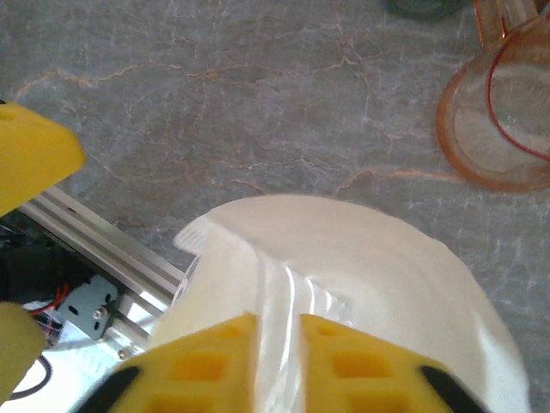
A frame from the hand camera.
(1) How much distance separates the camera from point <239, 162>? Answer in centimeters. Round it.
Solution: 31
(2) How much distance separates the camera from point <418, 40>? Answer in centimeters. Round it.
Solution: 26
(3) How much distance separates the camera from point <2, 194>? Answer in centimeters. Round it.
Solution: 13
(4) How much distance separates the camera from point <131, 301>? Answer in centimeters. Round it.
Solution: 36
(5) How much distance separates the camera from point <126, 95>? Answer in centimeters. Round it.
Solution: 35
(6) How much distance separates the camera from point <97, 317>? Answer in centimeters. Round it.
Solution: 35
